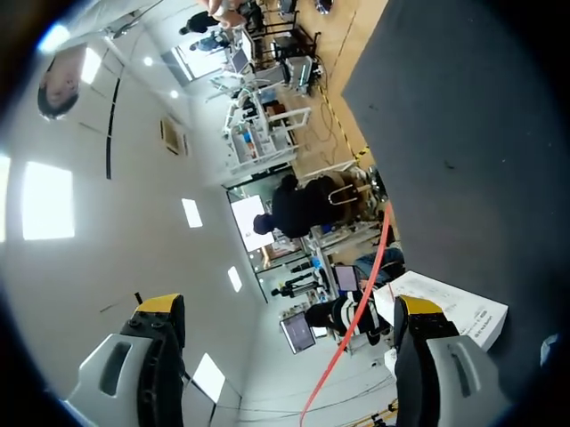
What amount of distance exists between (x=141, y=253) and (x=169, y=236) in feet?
2.511

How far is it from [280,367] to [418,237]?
3.715 m

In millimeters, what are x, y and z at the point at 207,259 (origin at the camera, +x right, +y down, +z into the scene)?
(-1676, 851, 3529)

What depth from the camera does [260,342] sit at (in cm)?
377.0

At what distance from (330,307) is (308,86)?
2.674 m

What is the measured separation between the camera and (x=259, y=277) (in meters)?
5.876

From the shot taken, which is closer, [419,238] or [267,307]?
[419,238]

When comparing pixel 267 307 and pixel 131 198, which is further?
pixel 267 307

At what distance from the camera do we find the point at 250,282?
571.2cm

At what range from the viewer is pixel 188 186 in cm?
356.4

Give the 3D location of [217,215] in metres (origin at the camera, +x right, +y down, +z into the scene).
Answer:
(-2.006, -0.058, 4.968)

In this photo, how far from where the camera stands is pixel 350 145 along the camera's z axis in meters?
1.895

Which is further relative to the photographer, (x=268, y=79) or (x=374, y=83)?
(x=268, y=79)

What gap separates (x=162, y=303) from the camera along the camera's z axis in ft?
0.235

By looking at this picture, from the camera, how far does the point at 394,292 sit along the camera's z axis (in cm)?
31.6

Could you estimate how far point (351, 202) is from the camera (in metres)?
1.500

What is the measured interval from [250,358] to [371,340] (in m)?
3.091

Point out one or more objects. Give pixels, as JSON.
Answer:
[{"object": "glowing panel", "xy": [49, 200]}]
